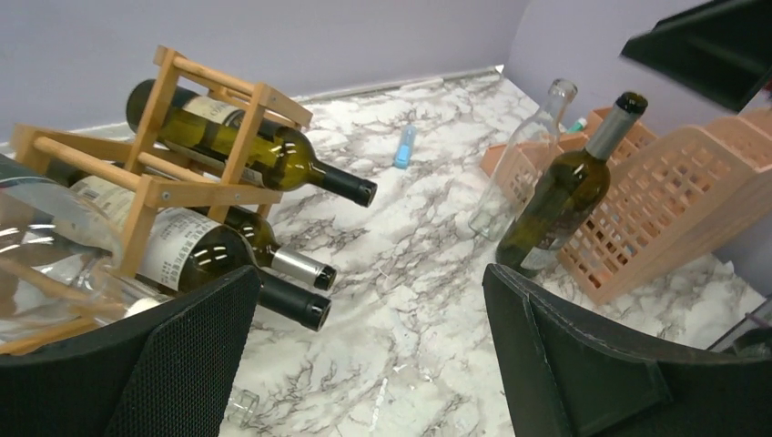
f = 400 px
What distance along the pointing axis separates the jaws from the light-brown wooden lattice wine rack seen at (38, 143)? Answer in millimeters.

The light-brown wooden lattice wine rack seen at (38, 143) is 160 mm ahead.

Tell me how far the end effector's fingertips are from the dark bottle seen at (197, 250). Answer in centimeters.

It's 23.0 cm.

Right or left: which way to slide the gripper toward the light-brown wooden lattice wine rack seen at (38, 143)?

Easy: left.

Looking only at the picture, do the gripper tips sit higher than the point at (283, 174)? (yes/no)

No.

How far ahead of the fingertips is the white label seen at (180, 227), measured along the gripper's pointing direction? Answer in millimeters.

126 mm forward.

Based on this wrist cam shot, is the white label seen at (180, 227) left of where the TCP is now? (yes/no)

Yes

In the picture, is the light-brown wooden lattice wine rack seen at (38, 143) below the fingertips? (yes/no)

No.

